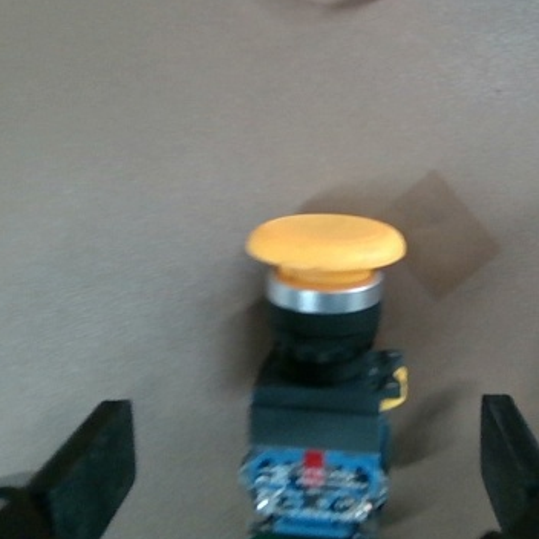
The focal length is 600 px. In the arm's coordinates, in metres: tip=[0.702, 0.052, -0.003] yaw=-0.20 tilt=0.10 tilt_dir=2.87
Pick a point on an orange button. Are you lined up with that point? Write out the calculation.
Orange button: at (322, 371)
Where the gripper would land: (310, 411)
Error right in the picture ≈ 0.007 m
Error up in the picture ≈ 0.018 m
Picture right, in the arm's axes = (cos(yaw), sin(yaw)) = (cos(-0.20), sin(-0.20)) = (0.980, -0.199)
Picture up, in the arm's axes = (-sin(yaw), cos(yaw)) = (0.199, 0.980)
Move = error right × picture right + error up × picture up = 0.007 × (0.980, -0.199) + 0.018 × (0.199, 0.980) = (0.010, 0.016) m
New position = tip + move = (0.702, 0.052) + (0.010, 0.016) = (0.712, 0.068) m
Length of the move = √(0.010² + 0.016²) = 0.019 m
Lined up (within 0.02 m)? 0.019 < 0.02, so yes
